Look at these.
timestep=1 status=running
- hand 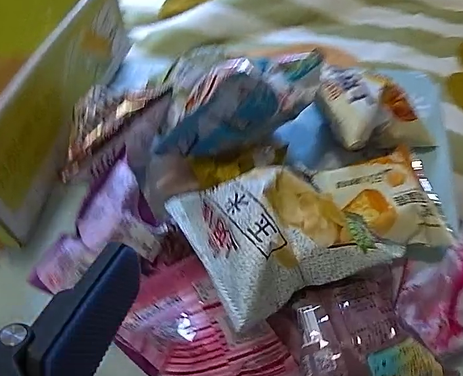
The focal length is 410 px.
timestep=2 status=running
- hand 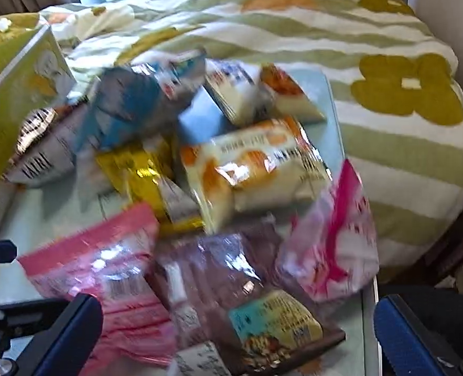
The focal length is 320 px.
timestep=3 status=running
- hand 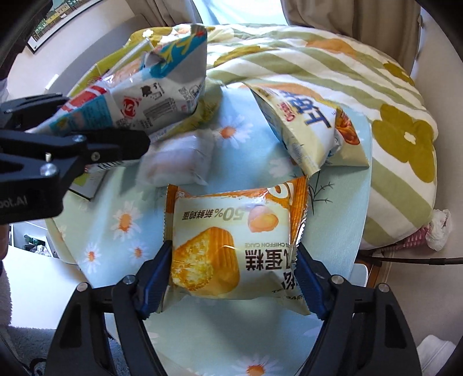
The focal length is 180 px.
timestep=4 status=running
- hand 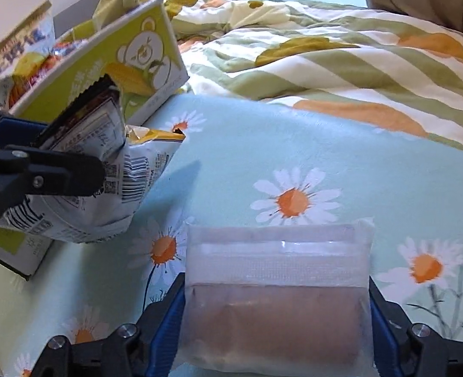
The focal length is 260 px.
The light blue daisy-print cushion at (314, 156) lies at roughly 19 cm from the camera.
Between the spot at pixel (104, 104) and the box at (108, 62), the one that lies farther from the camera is the box at (108, 62).
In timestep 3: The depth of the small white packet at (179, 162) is 19 cm.
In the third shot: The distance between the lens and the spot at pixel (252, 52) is 57 cm.
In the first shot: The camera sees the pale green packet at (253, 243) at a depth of 21 cm.
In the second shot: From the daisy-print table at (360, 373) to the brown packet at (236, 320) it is 10 cm.
